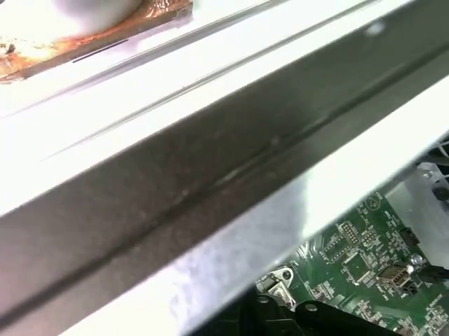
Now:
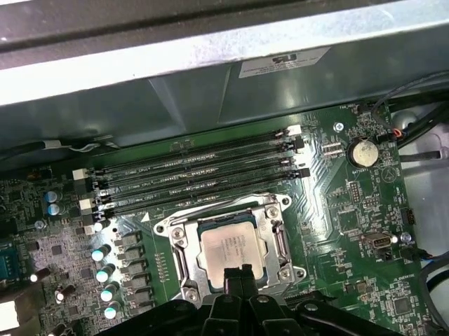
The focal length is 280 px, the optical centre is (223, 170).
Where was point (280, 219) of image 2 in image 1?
[290, 299]
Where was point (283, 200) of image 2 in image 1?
[284, 274]
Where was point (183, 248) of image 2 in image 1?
out of view
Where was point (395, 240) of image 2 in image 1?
[411, 269]
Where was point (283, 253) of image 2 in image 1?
out of view
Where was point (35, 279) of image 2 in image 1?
out of view
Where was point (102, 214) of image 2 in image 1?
out of view
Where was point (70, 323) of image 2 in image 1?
out of view
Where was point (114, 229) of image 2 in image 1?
out of view
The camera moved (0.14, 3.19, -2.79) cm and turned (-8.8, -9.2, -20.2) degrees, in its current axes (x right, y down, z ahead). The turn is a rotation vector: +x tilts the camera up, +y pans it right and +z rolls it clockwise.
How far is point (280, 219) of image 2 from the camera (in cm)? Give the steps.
Match in image 1: (290, 299)
Lens distortion: small
Corrected for the turn = (290, 299) rotated by (8.8, 9.2, 20.2) degrees = (292, 277)
Shift in y = 277 - 219 = 58 px
Pixels from centre = 277 - 170 = 107 px
Depth = (focal length * move down - pixels from centre * move ahead) / shift = (280 * 3.19 - 107 * (-2.79)) / 58 = (893.2 - (-298.53)) / 58 = 1191.73 / 58 = 20.5 cm
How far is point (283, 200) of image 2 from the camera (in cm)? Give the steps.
Match in image 1: (284, 274)
Lens distortion: small
Corrected for the turn = (284, 274) rotated by (8.8, 9.2, 20.2) degrees = (295, 253)
Shift in y = 253 - 200 = 53 px
Pixels from centre = 253 - 170 = 83 px
Depth = (focal length * move down - pixels from centre * move ahead) / shift = (280 * 3.19 - 83 * (-2.79)) / 53 = (893.2 - (-231.57)) / 53 = 1124.77 / 53 = 21.2 cm
